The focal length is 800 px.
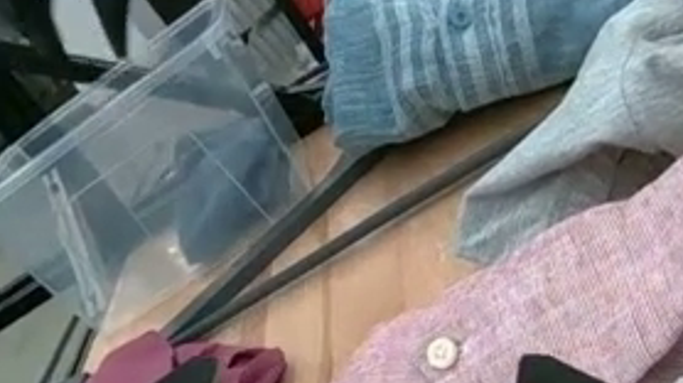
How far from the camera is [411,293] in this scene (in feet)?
1.39

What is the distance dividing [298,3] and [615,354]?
266.0 cm

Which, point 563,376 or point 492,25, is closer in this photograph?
point 563,376

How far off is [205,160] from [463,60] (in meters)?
0.20

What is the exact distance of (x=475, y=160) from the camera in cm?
48.9

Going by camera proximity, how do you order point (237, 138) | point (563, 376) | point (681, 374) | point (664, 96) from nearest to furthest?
point (563, 376)
point (681, 374)
point (664, 96)
point (237, 138)

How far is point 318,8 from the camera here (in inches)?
108.59

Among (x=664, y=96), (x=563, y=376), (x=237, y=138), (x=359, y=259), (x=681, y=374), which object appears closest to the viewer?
(x=563, y=376)

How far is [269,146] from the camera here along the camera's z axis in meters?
0.58

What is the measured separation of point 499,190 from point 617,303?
0.589 feet

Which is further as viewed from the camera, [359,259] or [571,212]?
[359,259]

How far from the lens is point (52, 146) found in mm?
541

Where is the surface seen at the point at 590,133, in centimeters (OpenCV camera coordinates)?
(10.3, -2.3, 33.8)

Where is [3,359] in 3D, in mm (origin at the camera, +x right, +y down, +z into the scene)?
(-1617, 803, 3634)

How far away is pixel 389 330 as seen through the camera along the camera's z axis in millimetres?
266

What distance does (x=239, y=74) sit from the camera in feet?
1.81

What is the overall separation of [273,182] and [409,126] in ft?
0.39

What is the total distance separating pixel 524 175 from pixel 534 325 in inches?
6.41

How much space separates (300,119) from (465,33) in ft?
0.89

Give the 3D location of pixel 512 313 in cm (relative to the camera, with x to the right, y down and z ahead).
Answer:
(4.5, 3.3, 21.2)

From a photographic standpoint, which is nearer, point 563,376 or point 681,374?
point 563,376

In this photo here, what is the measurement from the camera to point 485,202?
0.38 meters

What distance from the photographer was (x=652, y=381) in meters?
0.18
